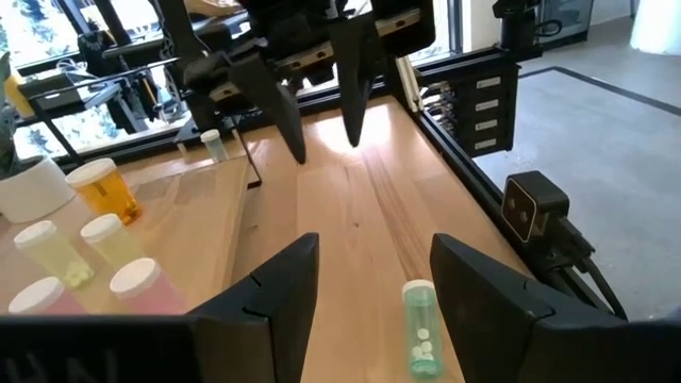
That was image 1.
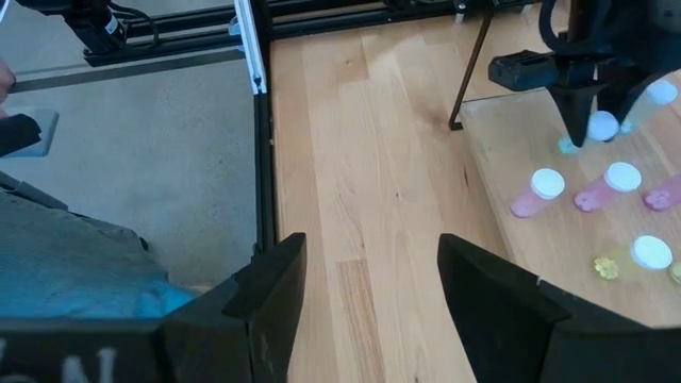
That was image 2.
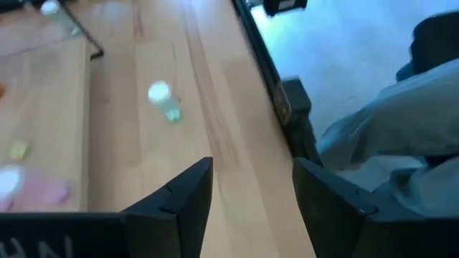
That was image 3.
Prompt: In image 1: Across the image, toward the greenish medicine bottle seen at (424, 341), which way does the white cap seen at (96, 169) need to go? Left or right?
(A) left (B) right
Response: B

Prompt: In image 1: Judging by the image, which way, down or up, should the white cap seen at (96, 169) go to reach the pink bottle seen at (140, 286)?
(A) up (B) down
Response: B

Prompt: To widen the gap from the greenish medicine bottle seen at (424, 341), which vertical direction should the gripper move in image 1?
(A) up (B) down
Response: A

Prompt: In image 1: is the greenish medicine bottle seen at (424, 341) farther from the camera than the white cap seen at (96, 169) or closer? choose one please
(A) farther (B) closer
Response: B

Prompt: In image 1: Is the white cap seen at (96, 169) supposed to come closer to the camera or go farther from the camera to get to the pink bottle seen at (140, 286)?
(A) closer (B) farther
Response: A

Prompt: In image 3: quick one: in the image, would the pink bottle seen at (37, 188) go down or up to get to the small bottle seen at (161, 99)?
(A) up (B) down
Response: A

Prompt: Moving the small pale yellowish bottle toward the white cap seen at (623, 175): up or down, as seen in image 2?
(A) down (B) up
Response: B

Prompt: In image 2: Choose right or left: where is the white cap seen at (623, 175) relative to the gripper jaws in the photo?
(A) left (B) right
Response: B

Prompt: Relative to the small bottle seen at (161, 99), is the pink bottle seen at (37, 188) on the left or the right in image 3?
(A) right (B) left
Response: B

